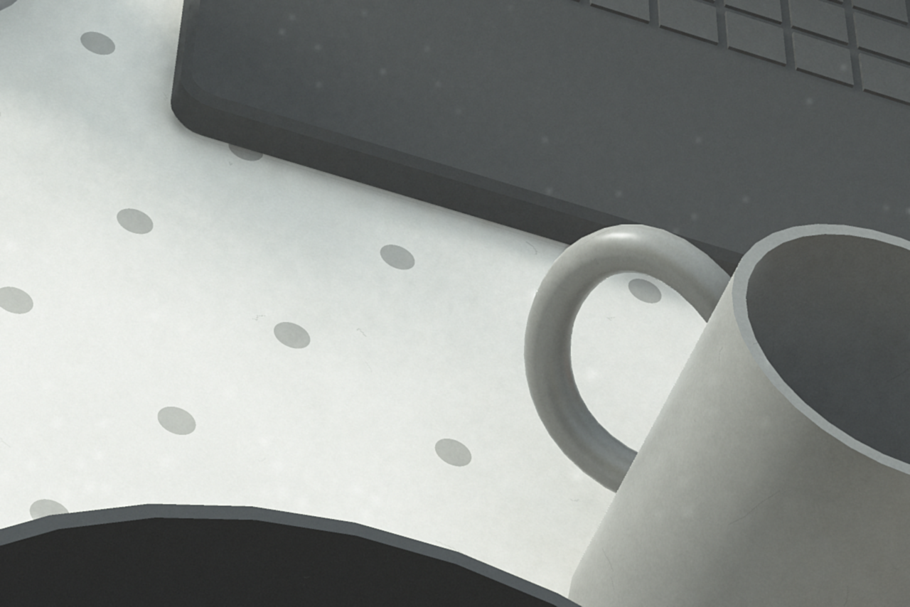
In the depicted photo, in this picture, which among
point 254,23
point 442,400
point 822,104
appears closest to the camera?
point 442,400

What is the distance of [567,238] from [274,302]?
0.282ft

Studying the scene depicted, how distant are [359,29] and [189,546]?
0.318 m

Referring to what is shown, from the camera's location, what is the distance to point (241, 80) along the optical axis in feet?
2.691

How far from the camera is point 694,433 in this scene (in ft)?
2.282

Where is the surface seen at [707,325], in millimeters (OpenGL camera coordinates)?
(50, -4, -704)

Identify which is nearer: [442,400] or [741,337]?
[741,337]

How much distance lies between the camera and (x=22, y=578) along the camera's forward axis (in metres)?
0.540

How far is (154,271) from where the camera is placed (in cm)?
77.6

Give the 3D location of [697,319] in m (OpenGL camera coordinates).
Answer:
(0.057, -0.004, -0.834)

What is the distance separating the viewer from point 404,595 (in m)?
0.567

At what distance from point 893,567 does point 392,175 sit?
19.0 centimetres

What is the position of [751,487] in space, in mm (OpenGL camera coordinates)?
(57, -36, -684)

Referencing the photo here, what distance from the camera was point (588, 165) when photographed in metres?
0.844

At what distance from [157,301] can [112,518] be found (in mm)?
229

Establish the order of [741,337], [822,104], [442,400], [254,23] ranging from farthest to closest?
[822,104] → [254,23] → [442,400] → [741,337]

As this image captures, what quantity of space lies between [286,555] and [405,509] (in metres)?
0.187

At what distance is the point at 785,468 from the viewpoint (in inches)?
26.65

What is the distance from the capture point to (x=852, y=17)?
0.939 meters

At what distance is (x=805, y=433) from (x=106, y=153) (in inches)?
8.05

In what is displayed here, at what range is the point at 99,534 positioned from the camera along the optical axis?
543 mm
